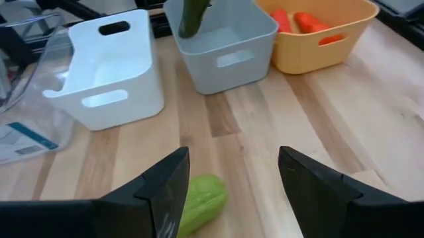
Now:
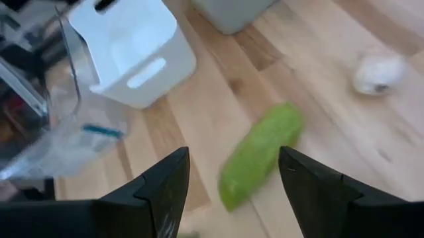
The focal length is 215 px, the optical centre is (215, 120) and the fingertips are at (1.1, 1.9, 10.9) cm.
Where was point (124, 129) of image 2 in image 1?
[64, 142]
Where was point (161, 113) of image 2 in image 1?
[107, 142]
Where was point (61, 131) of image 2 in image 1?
out of view
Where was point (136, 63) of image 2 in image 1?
[100, 85]
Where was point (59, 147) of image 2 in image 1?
out of view
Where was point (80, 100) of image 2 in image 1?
[21, 96]
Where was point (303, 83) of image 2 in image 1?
[245, 163]
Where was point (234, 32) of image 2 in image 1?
[206, 94]
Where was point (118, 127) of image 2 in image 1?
[57, 138]
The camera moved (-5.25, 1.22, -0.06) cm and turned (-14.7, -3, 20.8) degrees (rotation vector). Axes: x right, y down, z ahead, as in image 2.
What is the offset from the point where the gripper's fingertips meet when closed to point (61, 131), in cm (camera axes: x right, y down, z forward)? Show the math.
In image 1: out of view, so can't triangulate
Depth ≈ 23.8 cm
Right of the camera ≈ -17.3 cm
Down from the camera ≈ 1.2 cm
Offset = (right, down, depth) - fingertips = (-17.3, 1.2, 23.8) - (1.1, 1.9, 10.9) = (-18.4, -0.7, 12.9) cm
Is that point where the fingertips would close? no
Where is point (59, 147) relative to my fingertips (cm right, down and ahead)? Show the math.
In image 1: out of view, so can't triangulate
Depth ≈ 25.8 cm
Right of the camera ≈ -19.0 cm
Down from the camera ≈ 3.3 cm
Offset = (right, down, depth) - fingertips = (-19.0, 3.3, 25.8) - (1.1, 1.9, 10.9) = (-20.1, 1.4, 14.9) cm
Is that point where the fingertips would close? no
